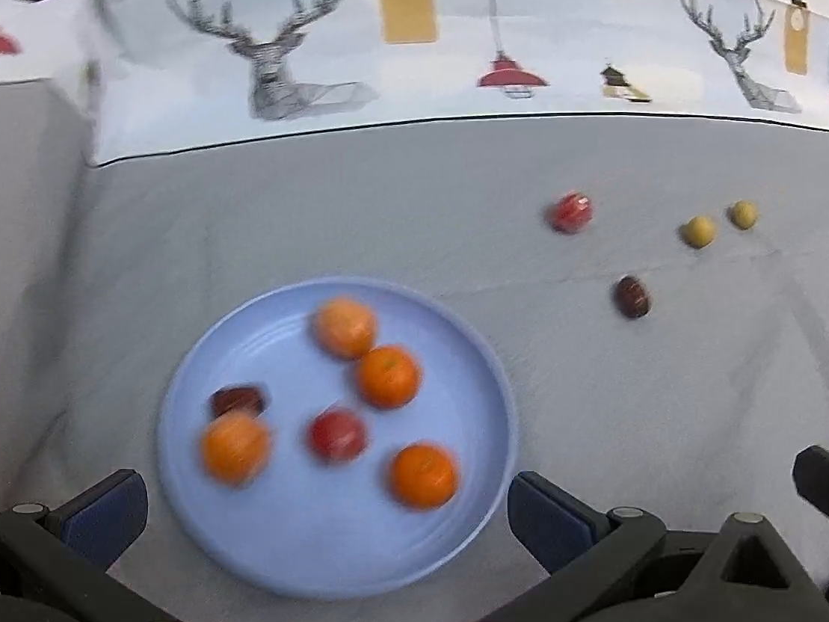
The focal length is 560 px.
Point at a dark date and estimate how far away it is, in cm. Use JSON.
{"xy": [238, 400], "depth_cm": 31.1}
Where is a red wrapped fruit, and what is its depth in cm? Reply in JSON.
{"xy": [337, 434], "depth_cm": 29.4}
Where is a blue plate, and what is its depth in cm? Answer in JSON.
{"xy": [440, 555], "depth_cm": 25.8}
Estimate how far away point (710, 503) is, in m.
0.270
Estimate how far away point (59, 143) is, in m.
0.363
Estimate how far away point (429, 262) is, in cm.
39.2
